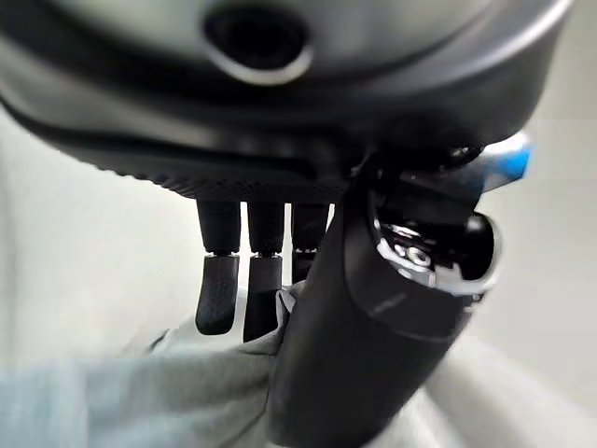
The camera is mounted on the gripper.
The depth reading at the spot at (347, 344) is 2.7 inches.
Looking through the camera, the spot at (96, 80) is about 1.8 inches away.
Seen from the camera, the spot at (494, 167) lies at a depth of 2.6 inches.
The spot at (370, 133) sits 2.3 inches from the camera.
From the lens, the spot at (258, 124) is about 2.2 inches away.
